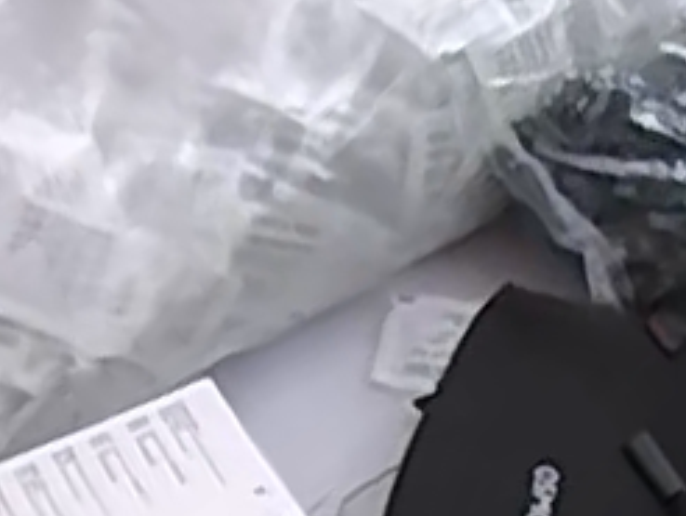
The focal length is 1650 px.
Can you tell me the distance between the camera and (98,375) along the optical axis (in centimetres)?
50.5

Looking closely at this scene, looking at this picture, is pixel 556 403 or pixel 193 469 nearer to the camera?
pixel 193 469

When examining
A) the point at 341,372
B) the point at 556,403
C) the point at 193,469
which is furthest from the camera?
the point at 341,372

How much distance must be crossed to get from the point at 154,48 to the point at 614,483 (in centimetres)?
21.4

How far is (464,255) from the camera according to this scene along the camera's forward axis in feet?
2.00

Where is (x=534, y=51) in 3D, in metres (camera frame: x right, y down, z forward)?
(0.067, -0.072, 0.582)

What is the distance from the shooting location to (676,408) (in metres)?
0.52

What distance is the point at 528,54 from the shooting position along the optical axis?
57.9 centimetres

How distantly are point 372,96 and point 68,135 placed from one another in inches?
3.97

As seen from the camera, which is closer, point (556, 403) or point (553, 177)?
point (556, 403)

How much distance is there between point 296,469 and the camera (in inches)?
20.76

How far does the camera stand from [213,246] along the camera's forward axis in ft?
1.71

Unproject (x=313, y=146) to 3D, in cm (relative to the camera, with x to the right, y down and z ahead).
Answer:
(-0.9, -3.6, 54.6)

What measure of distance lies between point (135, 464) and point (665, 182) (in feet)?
0.70

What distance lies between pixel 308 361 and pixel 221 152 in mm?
77

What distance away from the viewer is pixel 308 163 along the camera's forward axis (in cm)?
54.4

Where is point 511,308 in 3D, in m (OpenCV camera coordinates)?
(0.055, 0.016, 0.534)

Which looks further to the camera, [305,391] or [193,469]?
[305,391]

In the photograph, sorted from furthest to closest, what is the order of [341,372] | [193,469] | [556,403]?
[341,372] > [556,403] > [193,469]

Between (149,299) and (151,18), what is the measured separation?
0.388ft

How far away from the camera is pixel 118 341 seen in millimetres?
509

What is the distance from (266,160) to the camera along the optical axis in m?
0.54

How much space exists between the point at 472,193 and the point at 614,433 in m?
0.12
